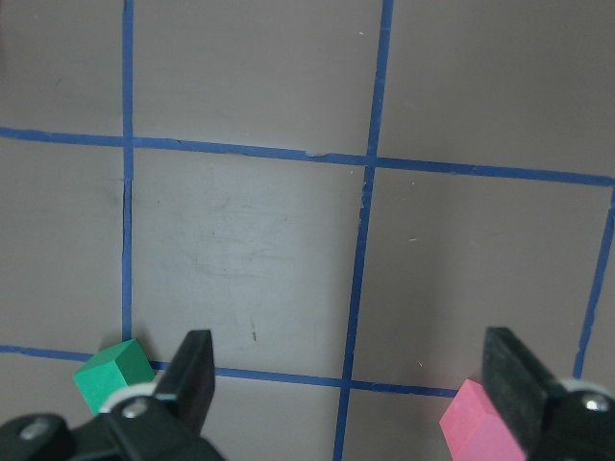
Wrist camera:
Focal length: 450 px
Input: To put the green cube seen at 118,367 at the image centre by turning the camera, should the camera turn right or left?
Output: left
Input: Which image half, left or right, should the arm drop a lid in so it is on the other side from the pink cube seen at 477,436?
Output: left
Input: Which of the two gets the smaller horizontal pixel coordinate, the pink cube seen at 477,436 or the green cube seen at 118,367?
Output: the green cube
